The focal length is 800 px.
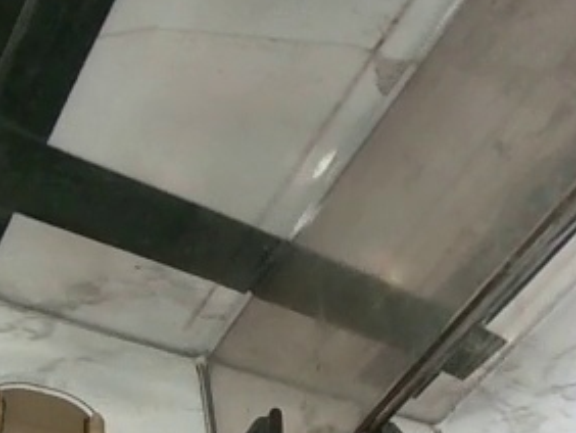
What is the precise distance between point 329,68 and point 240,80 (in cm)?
1.8

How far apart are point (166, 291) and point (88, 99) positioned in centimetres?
5.0

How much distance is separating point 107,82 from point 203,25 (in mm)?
21

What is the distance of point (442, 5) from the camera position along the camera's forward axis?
15.6cm

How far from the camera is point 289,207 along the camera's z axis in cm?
17.6

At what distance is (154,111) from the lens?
15.8 cm

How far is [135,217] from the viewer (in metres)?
0.171

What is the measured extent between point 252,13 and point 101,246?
0.195 feet

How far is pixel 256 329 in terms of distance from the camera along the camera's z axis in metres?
0.186

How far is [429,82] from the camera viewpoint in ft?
0.526

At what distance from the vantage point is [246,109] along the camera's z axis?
0.161 metres

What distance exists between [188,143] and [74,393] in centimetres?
7.5

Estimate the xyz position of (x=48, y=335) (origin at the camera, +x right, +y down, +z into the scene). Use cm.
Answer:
(-5.5, 2.8, 18.6)

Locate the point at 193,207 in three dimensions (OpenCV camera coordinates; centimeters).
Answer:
(-2.0, -0.2, 17.2)

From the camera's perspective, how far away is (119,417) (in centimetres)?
20.6

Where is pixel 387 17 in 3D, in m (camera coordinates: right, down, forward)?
(0.019, -0.037, 0.155)

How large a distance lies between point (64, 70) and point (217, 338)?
7.5cm

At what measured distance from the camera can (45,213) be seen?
0.167m
